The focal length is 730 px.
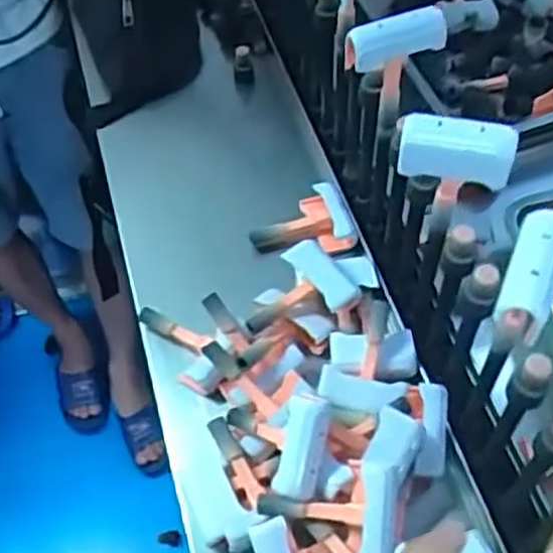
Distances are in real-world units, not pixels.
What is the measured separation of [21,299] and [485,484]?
1370 mm

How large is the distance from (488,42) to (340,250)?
0.385 meters

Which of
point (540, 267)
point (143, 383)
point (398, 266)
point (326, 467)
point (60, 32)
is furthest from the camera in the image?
point (143, 383)

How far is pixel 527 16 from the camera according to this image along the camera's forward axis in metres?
0.948

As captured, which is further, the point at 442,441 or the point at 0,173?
the point at 0,173

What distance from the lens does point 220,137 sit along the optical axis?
95.9 cm

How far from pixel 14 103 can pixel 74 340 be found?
702 mm

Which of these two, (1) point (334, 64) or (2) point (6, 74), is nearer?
(1) point (334, 64)

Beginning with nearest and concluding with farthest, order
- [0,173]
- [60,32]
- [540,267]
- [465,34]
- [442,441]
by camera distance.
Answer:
1. [540,267]
2. [442,441]
3. [465,34]
4. [60,32]
5. [0,173]

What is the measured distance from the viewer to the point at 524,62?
923 mm

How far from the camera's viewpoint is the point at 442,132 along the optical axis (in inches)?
19.69

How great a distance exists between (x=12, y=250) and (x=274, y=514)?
4.260 feet

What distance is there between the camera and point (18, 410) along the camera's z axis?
1724 millimetres

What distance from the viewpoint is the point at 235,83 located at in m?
0.952

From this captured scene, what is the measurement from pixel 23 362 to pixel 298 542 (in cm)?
129.5

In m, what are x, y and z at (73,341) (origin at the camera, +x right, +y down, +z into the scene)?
(-0.458, 0.147, 1.646)

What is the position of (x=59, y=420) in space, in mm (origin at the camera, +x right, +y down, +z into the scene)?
(-492, 327, 1660)

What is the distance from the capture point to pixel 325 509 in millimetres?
552

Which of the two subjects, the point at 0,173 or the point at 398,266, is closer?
the point at 398,266

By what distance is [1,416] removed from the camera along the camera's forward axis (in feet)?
5.713

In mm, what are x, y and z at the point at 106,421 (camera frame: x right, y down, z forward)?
(-375, 320, 1609)

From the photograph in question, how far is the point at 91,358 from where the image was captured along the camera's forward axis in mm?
1622

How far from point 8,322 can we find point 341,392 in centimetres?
129.9
